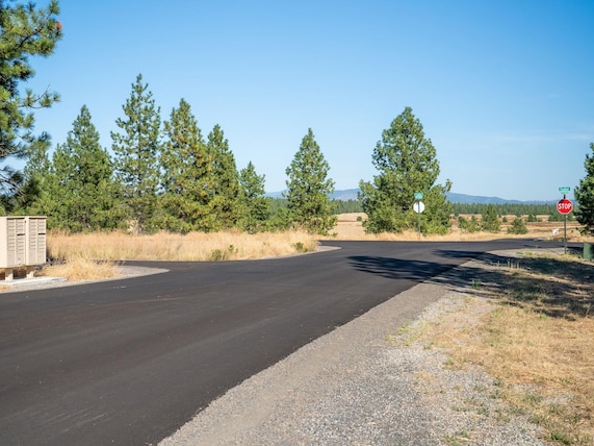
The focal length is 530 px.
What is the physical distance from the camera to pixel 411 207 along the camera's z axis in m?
45.2

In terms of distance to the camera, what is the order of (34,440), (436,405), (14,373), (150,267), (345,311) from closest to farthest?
(34,440) → (436,405) → (14,373) → (345,311) → (150,267)

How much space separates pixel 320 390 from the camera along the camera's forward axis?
5369mm

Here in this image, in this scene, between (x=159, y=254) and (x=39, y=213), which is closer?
(x=159, y=254)

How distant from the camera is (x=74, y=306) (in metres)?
10.6

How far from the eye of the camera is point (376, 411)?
4.77 m

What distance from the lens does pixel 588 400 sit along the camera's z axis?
505 centimetres

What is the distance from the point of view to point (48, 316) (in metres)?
9.50

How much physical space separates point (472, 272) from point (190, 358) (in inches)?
526

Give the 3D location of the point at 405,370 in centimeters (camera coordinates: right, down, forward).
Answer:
(126, 171, 615)

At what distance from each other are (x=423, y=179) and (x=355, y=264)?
25.3 metres

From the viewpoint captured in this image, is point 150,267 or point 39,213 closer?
point 150,267

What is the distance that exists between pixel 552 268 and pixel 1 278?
17.9m

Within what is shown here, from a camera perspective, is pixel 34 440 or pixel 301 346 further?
pixel 301 346

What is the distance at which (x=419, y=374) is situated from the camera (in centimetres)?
595

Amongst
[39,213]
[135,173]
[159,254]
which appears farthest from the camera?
[135,173]

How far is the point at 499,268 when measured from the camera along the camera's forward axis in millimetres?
18863

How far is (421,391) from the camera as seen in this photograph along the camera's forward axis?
539 cm

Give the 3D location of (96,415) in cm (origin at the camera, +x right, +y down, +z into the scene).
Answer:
(-175, 167, 459)

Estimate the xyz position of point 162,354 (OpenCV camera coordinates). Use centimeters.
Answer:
(-172, 169, 675)

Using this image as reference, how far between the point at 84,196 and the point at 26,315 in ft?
93.3

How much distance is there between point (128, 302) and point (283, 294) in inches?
137

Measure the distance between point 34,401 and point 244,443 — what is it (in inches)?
87.2
